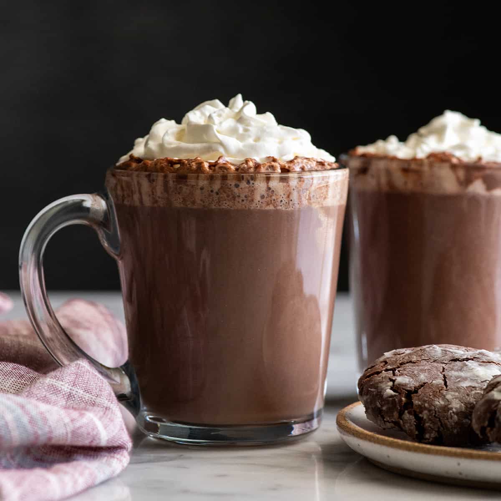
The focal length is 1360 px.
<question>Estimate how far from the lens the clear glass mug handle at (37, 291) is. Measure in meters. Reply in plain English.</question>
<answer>From the lens, the clear glass mug handle at (37, 291) is about 0.507 meters away.</answer>
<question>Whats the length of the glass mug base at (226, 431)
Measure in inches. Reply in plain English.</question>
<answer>The length of the glass mug base at (226, 431) is about 2.5 inches.</answer>
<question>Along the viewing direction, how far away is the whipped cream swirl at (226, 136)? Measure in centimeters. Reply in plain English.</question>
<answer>From where the picture was taken, the whipped cream swirl at (226, 136) is about 49.2 centimeters away.</answer>
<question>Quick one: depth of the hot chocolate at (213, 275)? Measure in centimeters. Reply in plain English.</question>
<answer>From where the picture was taken, the hot chocolate at (213, 275) is about 48.8 centimeters away.</answer>
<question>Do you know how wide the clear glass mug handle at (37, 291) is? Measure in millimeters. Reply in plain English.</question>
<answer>The clear glass mug handle at (37, 291) measures 38 millimeters across.</answer>
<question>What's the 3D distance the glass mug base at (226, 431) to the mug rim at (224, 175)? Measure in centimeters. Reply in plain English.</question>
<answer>The distance separating the glass mug base at (226, 431) and the mug rim at (224, 175) is roughly 9.4 centimeters.</answer>
